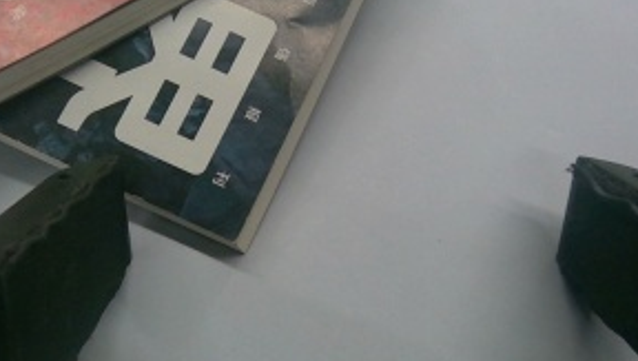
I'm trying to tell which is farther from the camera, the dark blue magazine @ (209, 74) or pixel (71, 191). the dark blue magazine @ (209, 74)
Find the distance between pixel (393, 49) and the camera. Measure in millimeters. roughly 122 mm
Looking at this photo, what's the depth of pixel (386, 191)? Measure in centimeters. roughly 10.6 cm
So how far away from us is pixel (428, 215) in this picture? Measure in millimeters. roughly 104 mm
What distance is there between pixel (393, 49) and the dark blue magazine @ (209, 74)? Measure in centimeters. roughly 5.1 cm
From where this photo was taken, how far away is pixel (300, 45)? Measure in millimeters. roughly 98 mm
